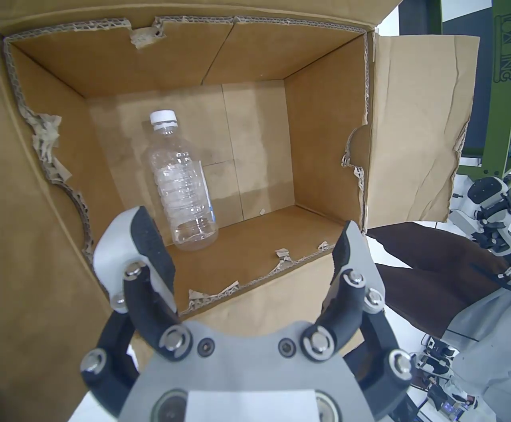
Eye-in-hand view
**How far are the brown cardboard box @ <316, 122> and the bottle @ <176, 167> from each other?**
21.1 cm

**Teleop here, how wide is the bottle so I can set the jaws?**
6.2 cm

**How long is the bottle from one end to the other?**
18.4 cm

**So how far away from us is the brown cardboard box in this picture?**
28.0 cm

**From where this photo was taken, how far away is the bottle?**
24.0 cm

